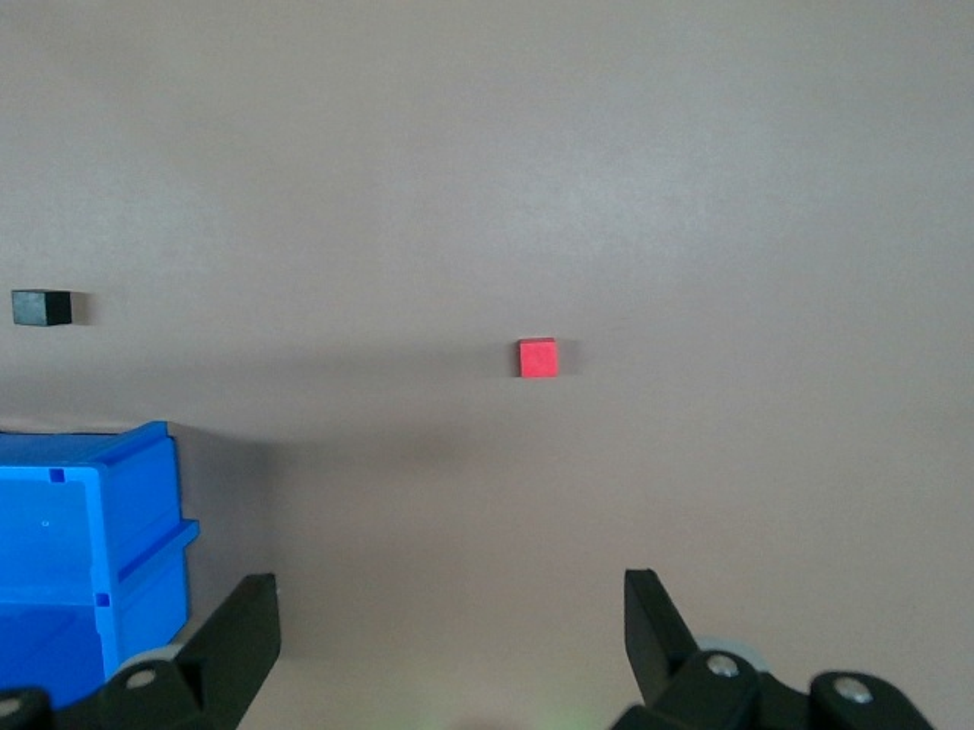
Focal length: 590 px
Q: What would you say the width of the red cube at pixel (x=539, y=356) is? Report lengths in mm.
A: 38 millimetres
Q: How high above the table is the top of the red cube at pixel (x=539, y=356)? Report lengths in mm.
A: 31 millimetres
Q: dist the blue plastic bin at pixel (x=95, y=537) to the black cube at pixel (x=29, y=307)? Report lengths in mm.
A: 252 millimetres
